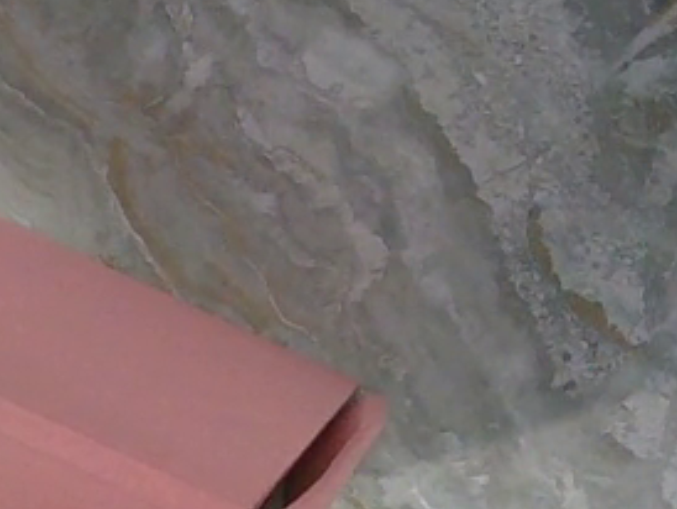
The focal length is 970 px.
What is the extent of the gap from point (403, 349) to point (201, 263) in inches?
2.15

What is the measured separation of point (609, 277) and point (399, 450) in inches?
2.52

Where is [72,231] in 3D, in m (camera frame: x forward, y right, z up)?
(0.246, -0.069, 0.006)

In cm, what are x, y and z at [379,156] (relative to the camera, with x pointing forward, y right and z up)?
(23.7, 0.9, 2.3)

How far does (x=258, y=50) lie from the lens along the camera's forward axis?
9.50 inches

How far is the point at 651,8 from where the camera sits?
231 mm

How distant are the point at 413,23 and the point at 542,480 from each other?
0.113 meters

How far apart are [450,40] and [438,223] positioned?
4.3 centimetres

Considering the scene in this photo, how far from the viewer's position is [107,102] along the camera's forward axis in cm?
24.5

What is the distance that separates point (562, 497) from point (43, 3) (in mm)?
178

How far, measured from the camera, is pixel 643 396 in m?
0.229

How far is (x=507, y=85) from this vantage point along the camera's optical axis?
0.768 feet

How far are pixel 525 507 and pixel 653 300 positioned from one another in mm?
57

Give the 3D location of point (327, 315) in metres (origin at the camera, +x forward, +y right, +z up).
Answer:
(0.238, -0.003, -0.015)

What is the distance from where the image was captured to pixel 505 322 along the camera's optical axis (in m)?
0.233

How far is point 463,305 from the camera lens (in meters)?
0.234

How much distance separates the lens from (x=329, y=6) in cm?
23.9

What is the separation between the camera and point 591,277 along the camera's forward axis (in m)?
0.231
